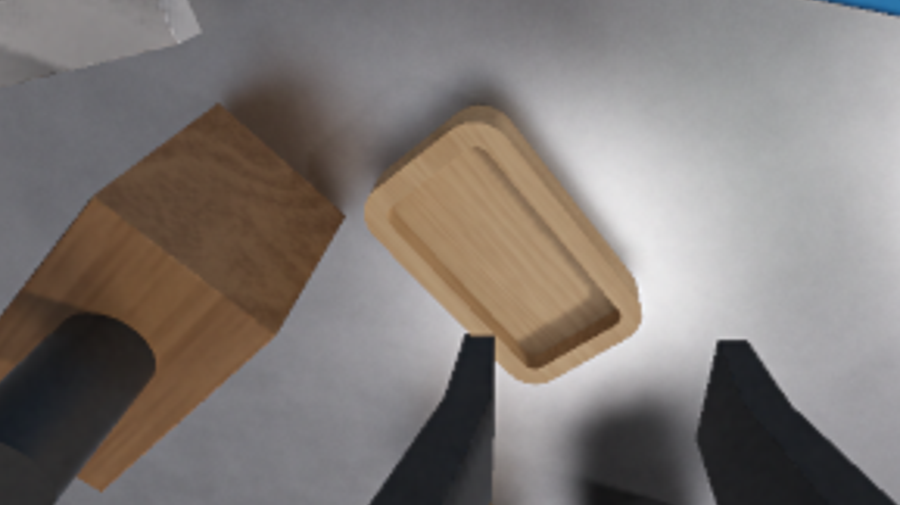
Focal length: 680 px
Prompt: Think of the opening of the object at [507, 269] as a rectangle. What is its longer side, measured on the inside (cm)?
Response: 8.0

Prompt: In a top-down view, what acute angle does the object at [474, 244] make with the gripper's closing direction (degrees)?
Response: 51

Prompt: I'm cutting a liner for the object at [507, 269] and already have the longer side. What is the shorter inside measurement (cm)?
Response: 4.1

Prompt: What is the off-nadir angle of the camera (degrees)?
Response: 30

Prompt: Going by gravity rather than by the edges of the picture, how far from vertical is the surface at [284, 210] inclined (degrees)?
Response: 0

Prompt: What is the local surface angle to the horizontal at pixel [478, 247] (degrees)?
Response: 0

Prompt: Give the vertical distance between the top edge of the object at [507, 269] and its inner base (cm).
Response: 0.9

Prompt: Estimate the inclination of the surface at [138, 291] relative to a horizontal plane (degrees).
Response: 0

